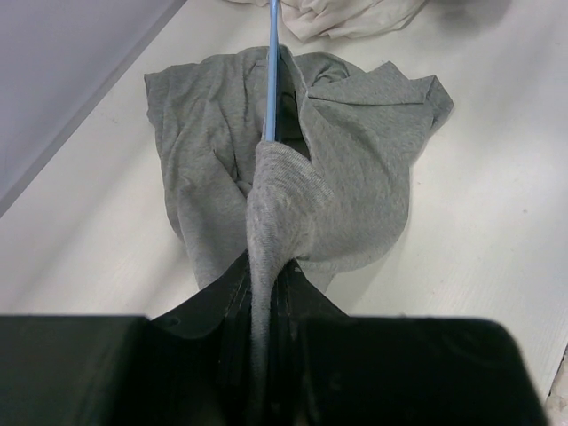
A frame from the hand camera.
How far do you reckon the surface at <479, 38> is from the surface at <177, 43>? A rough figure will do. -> 468 mm
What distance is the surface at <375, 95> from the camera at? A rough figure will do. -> 487 mm
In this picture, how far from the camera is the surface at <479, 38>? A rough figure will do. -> 512 mm
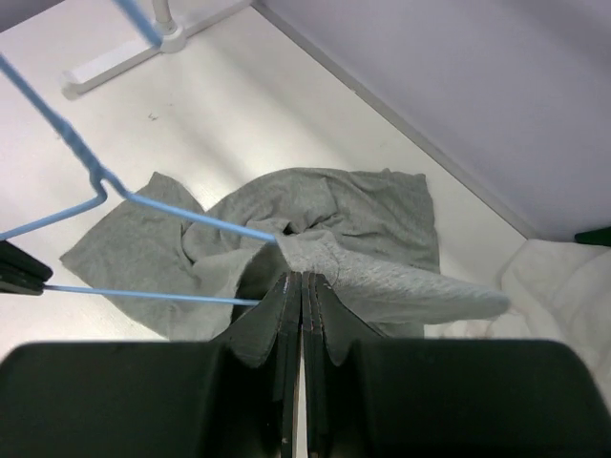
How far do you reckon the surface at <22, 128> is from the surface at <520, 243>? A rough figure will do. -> 782 mm
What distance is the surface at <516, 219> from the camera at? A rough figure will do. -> 610 mm
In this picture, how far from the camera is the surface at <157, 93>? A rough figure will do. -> 602 mm
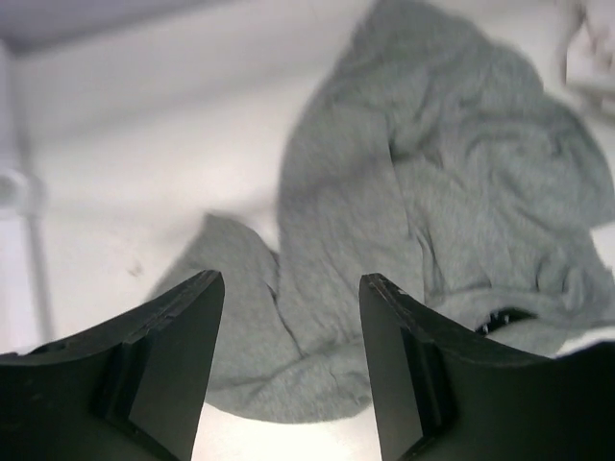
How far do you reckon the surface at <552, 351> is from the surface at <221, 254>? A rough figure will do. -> 366 mm
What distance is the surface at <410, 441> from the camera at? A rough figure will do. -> 80 mm
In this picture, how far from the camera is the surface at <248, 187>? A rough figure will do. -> 421 mm
